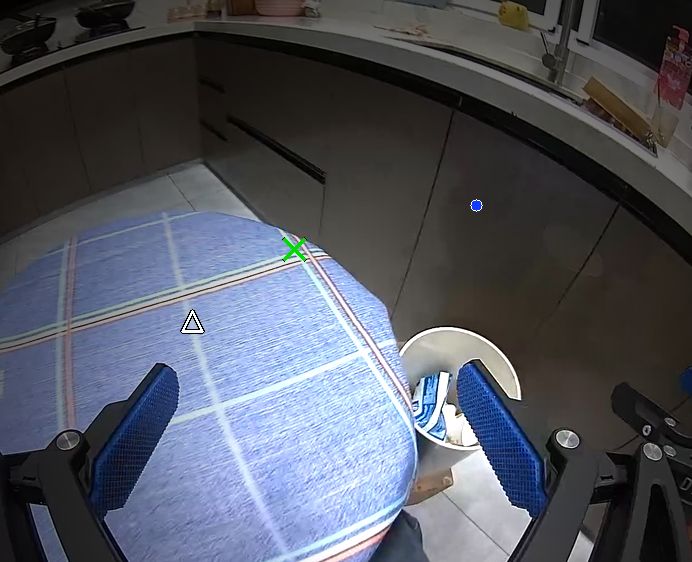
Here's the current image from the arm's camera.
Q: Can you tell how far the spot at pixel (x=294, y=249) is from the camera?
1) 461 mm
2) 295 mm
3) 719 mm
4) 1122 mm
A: 1) 461 mm
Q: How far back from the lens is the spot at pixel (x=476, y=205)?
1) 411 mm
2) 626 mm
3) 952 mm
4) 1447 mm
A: 2) 626 mm
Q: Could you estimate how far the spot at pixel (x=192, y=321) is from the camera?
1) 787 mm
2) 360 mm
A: 2) 360 mm
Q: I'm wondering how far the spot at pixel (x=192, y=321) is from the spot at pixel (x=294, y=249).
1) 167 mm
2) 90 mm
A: 1) 167 mm
